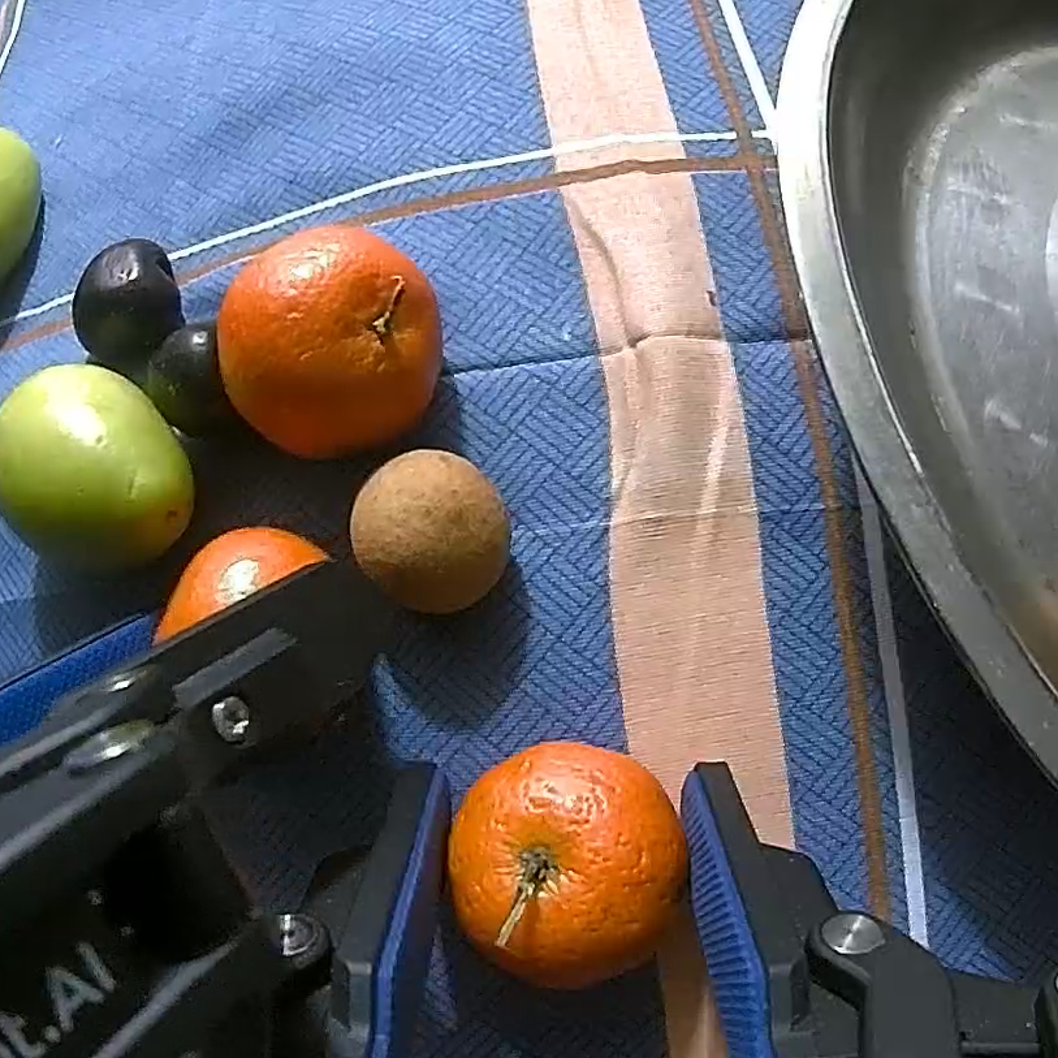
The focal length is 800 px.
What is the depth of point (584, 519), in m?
0.136
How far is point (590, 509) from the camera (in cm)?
13.7
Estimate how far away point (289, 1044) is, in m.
0.064
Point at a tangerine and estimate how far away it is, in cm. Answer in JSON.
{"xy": [564, 853], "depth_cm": 10.2}
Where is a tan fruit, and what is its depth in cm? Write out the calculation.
Pixel: (427, 517)
Endpoints: (374, 474), (490, 589)
Size in pixels = sqrt((490 - 374)^2 + (589 - 474)^2) = 163 px
Physical size: about 2.6 cm
Depth = focal length * physical size / size in pixels = 800 * 2.6 / 163 = 12.8 cm
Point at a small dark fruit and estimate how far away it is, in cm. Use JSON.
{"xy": [181, 376], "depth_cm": 13.1}
